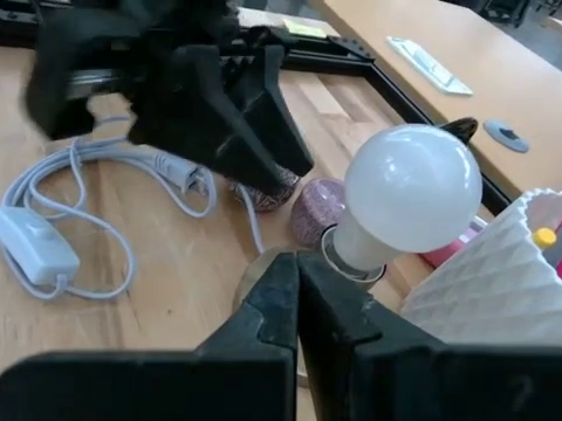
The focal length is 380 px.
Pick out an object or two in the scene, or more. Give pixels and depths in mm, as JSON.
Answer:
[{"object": "cup", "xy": [506, 296], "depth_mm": 196}]

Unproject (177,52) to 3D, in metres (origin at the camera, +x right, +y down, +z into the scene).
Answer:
(-0.043, -0.066, 0.155)

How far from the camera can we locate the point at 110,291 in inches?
8.71

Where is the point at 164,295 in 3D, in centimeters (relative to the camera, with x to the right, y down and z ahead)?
(-7.3, 5.3, 23.2)

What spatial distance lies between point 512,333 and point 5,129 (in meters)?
0.358

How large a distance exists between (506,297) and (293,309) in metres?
0.169

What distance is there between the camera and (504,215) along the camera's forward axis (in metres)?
0.221

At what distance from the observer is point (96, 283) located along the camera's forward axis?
8.72 inches

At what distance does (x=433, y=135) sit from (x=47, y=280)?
0.660 ft

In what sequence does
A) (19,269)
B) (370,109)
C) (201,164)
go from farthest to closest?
(370,109) → (19,269) → (201,164)

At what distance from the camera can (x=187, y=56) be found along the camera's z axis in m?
0.157

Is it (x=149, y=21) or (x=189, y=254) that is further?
(x=189, y=254)

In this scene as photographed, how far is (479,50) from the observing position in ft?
3.024

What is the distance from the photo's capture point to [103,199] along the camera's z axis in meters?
0.264

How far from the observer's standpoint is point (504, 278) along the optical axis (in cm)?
19.8

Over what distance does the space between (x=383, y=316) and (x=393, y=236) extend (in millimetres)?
96

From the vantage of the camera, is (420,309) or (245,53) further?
(420,309)

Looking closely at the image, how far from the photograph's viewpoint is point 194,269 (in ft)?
0.829
